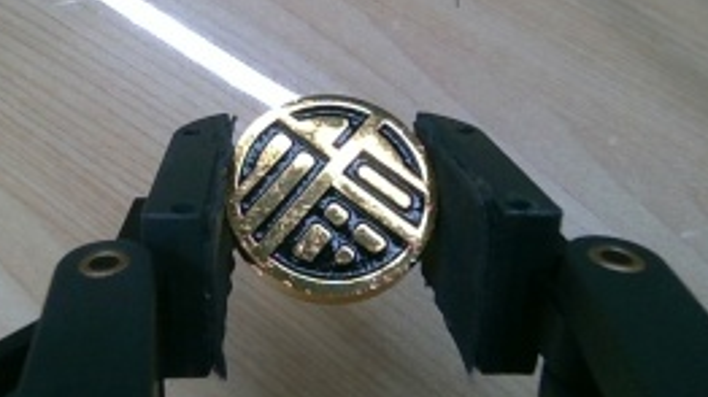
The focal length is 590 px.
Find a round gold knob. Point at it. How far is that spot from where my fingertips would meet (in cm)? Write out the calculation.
Where the fingertips would meet: pixel (318, 152), depth ≈ 11.2 cm
Round gold knob: pixel (331, 206), depth ≈ 8.8 cm
Ahead = object depth − fingertip depth = 8.8 − 11.2 = -2.4 cm
Right of the fingertips ≈ 0.0 cm
Down from the fingertips ≈ 0.7 cm
Total distance = √(ahead² + right² + down²) = √((-2.4)² + 0.0² + 0.7²) = 2.5 cm
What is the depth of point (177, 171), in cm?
8.4
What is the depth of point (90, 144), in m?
0.153
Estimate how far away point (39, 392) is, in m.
0.050
